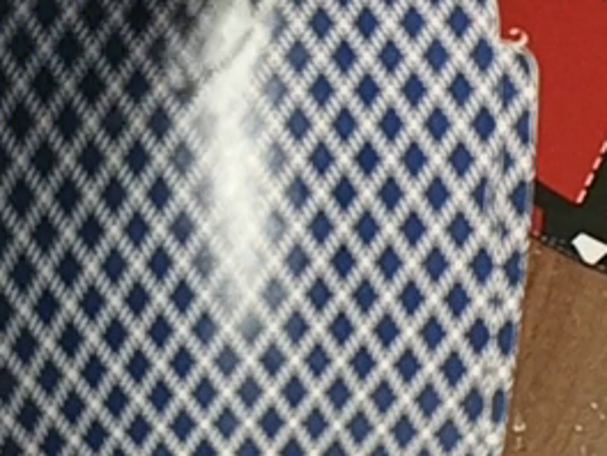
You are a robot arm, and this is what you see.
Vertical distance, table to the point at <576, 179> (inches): 0.0
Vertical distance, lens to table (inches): 10.9
